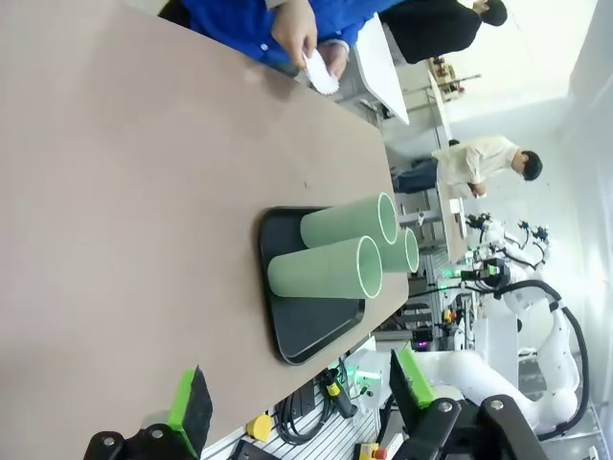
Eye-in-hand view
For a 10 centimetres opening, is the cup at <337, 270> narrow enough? Yes
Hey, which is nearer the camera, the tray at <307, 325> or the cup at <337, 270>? The cup
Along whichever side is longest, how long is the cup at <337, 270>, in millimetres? 166 millimetres
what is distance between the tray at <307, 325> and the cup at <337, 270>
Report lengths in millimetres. 195 millimetres
